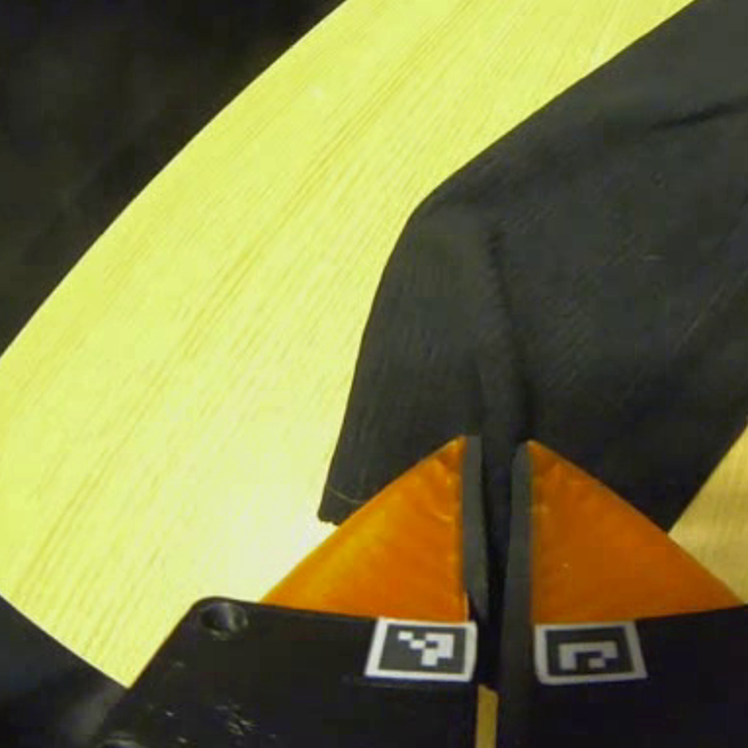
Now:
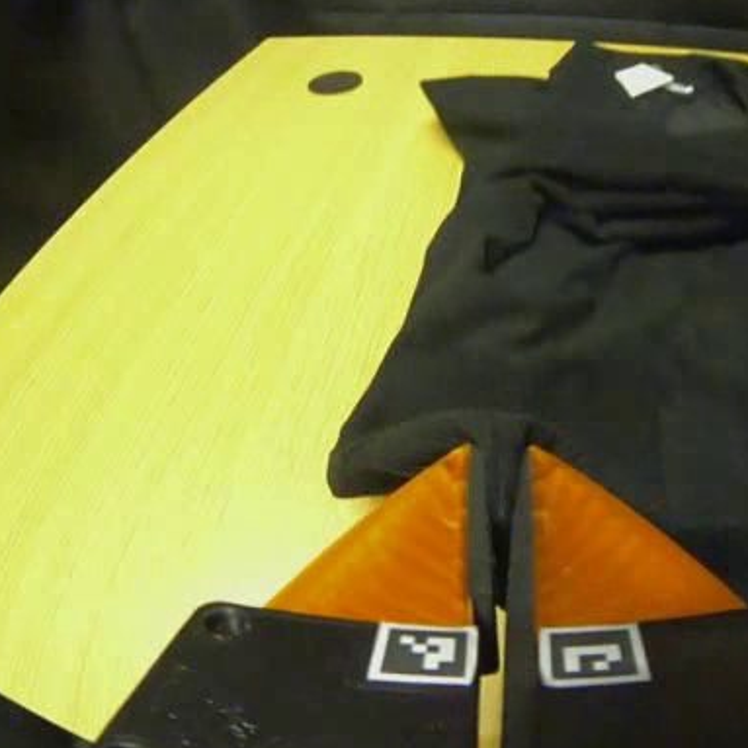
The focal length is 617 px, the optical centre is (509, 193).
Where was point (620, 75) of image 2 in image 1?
out of view
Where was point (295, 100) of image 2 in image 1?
out of view
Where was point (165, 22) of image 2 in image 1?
out of view
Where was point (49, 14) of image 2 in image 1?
out of view
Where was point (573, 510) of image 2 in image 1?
on the gripper
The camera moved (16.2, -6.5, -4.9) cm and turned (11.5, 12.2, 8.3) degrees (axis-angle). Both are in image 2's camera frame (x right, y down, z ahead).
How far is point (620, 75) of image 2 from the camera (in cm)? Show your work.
In image 1: out of view, so can't triangulate
Depth ≈ 52.1 cm
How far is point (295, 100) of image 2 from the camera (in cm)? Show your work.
In image 1: out of view, so can't triangulate
Depth ≈ 51.1 cm
